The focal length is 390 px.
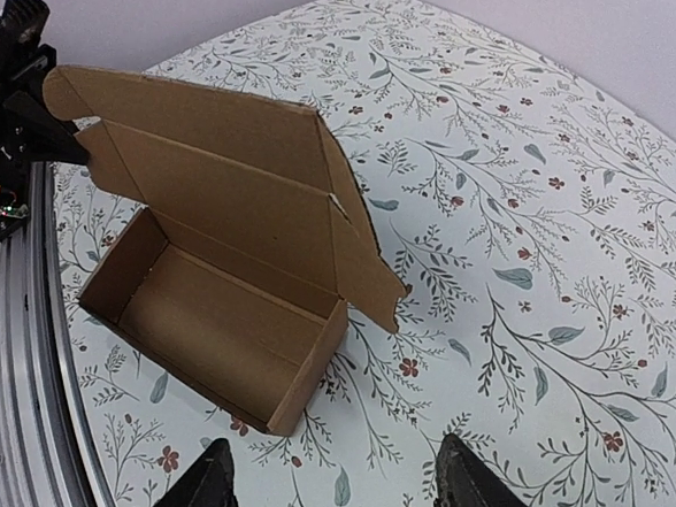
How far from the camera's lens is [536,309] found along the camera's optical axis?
0.274m

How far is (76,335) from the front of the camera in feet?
0.992

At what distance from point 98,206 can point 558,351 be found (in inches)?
19.02

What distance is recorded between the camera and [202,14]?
0.623 m

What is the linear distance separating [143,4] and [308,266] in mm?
643

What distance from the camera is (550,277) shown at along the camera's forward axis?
287 mm

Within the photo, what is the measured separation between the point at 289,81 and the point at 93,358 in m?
0.411

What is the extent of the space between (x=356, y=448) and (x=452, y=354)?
93 millimetres

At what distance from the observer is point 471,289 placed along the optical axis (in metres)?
0.291

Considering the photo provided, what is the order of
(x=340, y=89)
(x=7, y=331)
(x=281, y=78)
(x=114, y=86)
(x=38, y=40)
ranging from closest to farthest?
(x=114, y=86) < (x=38, y=40) < (x=7, y=331) < (x=340, y=89) < (x=281, y=78)

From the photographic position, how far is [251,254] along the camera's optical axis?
0.255 metres

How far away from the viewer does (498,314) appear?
0.276m

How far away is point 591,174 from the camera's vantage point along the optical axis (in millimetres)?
346

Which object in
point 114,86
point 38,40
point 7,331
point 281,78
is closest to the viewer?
point 114,86

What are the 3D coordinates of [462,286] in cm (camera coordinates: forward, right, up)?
(29.3, 9.7, -2.6)

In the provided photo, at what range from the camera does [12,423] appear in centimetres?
25.1

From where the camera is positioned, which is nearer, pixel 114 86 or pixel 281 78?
pixel 114 86

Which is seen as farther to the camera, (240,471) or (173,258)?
(173,258)

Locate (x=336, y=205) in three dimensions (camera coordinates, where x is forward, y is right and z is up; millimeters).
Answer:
(164, -1, 20)

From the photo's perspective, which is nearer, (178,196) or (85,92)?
(85,92)

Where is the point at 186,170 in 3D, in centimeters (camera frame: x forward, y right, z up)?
(20.4, -8.4, 4.6)

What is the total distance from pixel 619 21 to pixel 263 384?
1.901 feet

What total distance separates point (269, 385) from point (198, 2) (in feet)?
2.274
